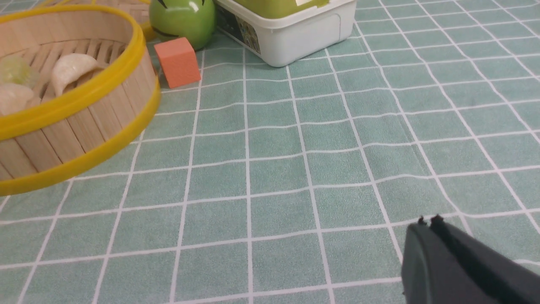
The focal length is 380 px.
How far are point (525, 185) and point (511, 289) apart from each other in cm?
22.9

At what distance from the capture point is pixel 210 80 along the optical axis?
0.411 metres

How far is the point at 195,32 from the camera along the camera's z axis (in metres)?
0.431

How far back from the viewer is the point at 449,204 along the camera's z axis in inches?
10.47

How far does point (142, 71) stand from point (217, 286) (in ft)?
0.704

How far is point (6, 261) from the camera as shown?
0.265 metres

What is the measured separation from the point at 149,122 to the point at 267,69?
0.454 ft

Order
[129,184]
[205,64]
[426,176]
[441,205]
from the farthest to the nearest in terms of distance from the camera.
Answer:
1. [205,64]
2. [129,184]
3. [426,176]
4. [441,205]

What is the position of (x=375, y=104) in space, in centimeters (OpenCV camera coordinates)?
(9.0, -5.1, 35.7)

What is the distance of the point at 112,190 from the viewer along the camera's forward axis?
305mm

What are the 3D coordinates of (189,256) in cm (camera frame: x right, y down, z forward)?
(-5.9, 6.5, 25.5)

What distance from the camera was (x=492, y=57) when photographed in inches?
15.58

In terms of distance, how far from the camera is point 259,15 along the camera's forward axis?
383 millimetres

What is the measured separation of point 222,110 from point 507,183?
246mm

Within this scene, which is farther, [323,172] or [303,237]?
[323,172]

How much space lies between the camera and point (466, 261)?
8.9 centimetres

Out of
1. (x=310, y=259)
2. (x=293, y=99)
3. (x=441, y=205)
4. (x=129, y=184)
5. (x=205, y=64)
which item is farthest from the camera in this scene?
(x=205, y=64)

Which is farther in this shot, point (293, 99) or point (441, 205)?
point (293, 99)

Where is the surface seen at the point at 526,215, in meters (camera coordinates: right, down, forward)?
(0.164, 0.037, 0.253)

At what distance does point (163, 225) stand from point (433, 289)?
0.745 ft

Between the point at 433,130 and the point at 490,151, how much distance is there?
46mm

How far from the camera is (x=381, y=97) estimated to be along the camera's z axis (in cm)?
36.3
